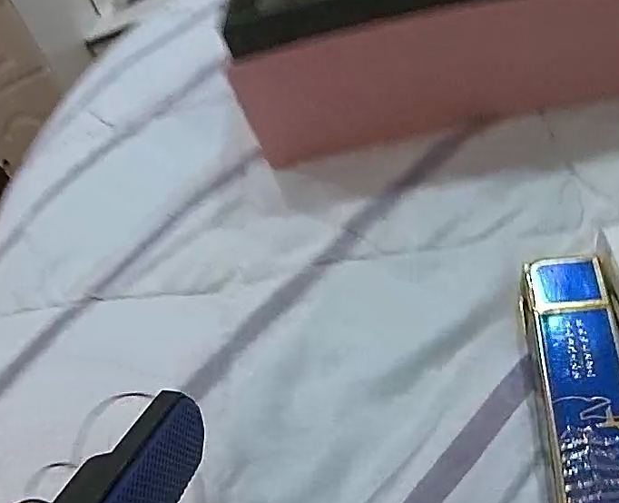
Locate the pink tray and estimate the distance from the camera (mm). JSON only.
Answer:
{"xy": [561, 64], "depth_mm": 162}

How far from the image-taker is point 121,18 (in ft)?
3.54

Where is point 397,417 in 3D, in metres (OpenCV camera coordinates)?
(0.020, 0.040, 0.129)

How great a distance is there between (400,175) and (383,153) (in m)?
0.01

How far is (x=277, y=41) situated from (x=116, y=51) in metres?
0.19

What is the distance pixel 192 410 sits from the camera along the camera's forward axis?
0.366 feet

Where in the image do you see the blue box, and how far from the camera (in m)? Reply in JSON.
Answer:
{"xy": [593, 427], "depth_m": 0.101}

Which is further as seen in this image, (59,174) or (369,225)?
(59,174)

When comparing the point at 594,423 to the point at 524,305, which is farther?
the point at 524,305

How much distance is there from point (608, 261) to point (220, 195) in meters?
0.13

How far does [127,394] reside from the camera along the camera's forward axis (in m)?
0.16

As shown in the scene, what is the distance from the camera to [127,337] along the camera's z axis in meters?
0.17

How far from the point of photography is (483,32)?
15.6 centimetres

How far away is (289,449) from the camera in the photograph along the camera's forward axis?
0.13 meters

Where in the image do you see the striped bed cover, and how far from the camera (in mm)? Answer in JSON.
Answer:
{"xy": [352, 200], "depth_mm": 177}

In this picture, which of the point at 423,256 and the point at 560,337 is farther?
the point at 423,256

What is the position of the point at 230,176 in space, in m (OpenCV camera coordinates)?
(-0.029, -0.027, 0.202)

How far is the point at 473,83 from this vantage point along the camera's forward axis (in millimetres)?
171

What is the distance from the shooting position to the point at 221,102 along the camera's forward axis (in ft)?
0.77

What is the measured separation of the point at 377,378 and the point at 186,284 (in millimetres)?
71
